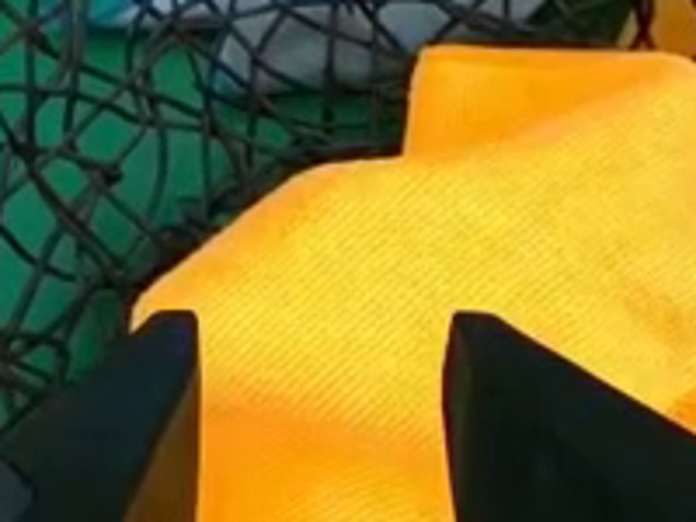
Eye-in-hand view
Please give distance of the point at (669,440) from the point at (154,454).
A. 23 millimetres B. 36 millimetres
B
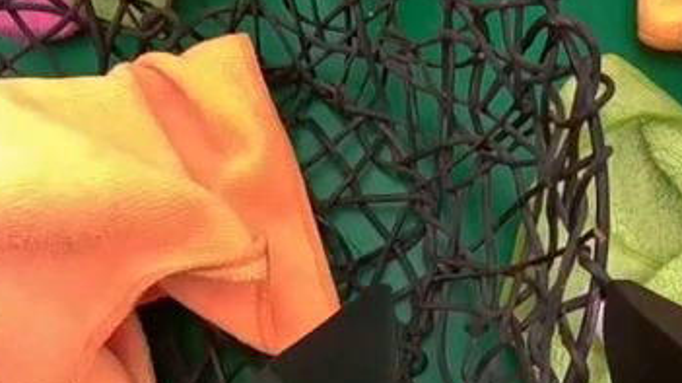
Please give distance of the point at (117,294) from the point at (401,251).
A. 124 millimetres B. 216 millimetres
A
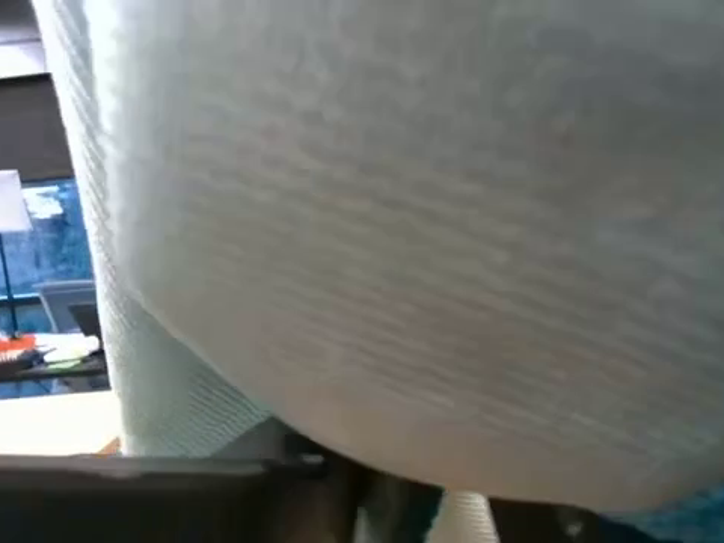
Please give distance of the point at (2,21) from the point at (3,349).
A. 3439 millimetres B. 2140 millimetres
B
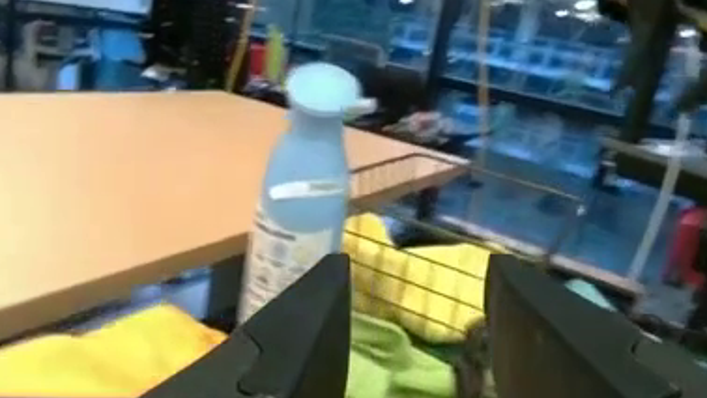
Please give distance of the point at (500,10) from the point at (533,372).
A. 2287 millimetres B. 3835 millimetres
B
